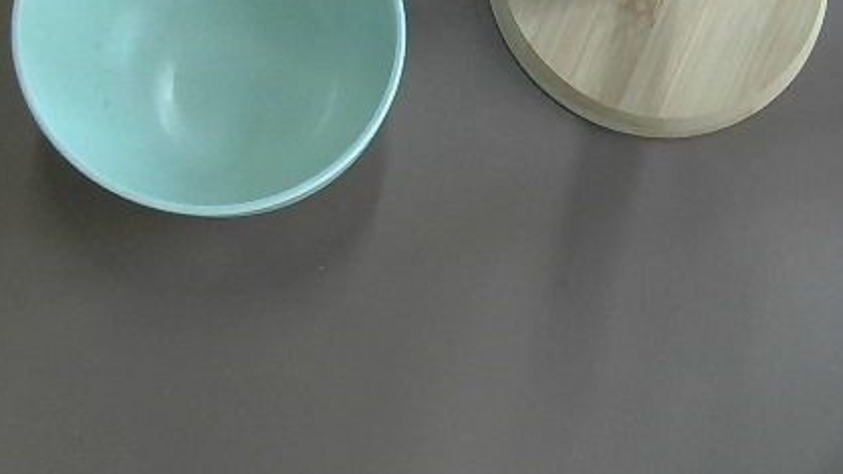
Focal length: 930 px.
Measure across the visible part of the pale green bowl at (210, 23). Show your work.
Physical size ≈ 13.3 cm
Edges: (13, 33), (404, 33)
Size in pixels = 404 - 13 = 391 px
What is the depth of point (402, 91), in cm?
39.1
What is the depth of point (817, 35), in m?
0.41
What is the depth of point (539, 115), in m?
0.40
